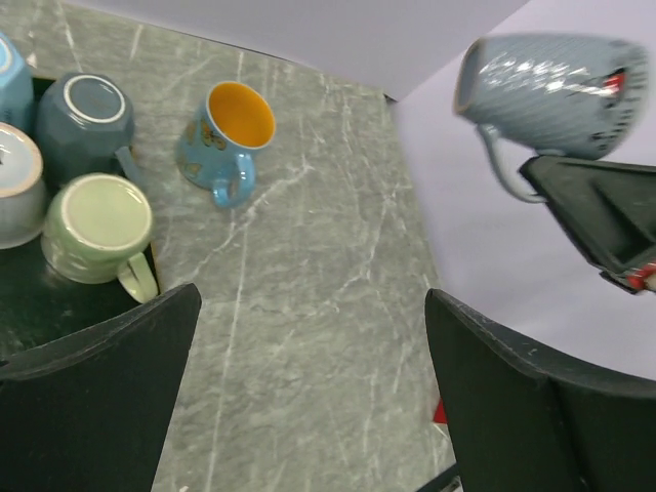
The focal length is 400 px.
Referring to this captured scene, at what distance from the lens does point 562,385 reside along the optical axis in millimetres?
63

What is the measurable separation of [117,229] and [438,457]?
566 mm

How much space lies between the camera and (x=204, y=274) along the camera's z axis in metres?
0.485

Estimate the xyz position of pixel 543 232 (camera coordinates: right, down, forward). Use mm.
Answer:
(358, -27, 658)

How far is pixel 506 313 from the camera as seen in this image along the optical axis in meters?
0.714

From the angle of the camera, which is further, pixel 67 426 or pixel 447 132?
pixel 447 132

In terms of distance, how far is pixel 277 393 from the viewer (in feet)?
1.622

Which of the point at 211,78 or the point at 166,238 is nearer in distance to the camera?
the point at 166,238

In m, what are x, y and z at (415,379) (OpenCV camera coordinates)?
(0.143, 0.211, 0.644)

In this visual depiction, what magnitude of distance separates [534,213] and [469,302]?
20.5 centimetres

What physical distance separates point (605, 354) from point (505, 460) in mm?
659

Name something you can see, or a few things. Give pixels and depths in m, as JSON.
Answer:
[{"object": "slate-blue mug", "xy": [87, 113], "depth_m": 0.342}, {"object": "green mug", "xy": [97, 227], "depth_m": 0.342}]

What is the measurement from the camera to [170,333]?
124mm

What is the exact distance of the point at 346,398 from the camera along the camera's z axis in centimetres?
55.4

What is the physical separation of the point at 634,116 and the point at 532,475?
0.705 ft

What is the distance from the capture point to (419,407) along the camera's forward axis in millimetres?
630

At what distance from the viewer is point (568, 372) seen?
0.241 feet

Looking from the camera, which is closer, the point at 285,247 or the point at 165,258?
the point at 165,258
